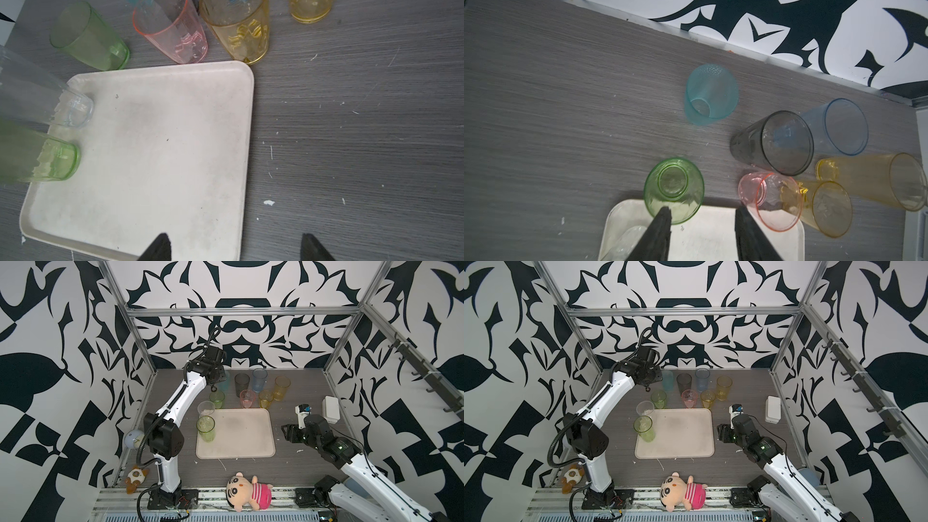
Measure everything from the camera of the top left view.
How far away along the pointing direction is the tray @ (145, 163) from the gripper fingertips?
Approx. 7.5 in
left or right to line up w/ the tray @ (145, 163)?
Left
